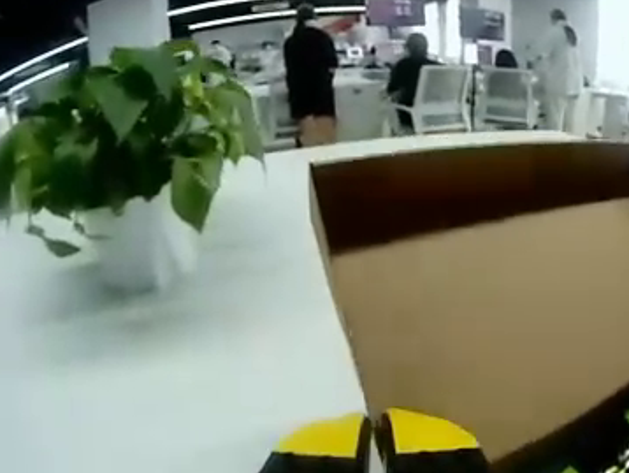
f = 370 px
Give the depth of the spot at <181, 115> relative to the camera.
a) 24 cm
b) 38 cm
b) 38 cm
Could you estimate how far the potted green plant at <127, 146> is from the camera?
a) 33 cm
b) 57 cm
a) 33 cm
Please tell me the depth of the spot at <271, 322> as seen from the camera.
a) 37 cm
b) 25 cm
a) 37 cm
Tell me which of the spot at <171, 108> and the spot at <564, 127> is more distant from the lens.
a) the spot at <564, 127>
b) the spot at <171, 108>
a) the spot at <564, 127>
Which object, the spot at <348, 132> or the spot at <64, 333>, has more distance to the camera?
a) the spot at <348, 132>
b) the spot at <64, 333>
a) the spot at <348, 132>
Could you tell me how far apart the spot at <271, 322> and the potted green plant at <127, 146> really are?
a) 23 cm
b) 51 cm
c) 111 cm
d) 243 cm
a) 23 cm
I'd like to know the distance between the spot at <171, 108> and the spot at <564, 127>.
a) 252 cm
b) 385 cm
b) 385 cm
